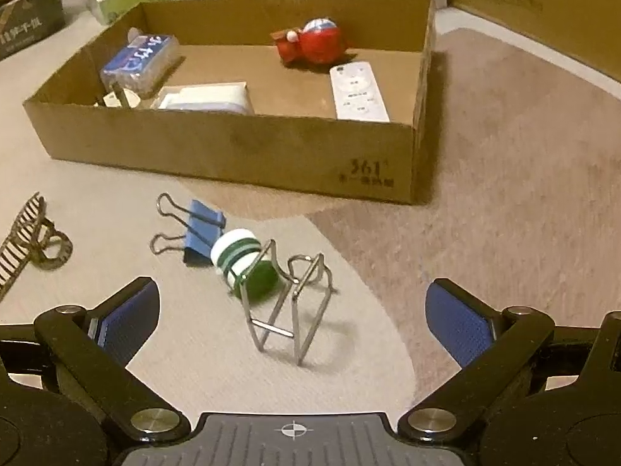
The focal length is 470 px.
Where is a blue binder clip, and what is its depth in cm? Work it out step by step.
Location: (204, 223)
Opposite edges: (179, 250), (195, 199)
Apparent size = √((195 − 179)² + (250 − 199)²) = 53 px
True size ≈ 3.7 cm
Depth = focal length × true size ÷ apparent size = 470 × 3.7 ÷ 53 = 32.8 cm
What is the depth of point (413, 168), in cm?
29.4
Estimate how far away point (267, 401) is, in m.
0.23
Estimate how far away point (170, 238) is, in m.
0.32
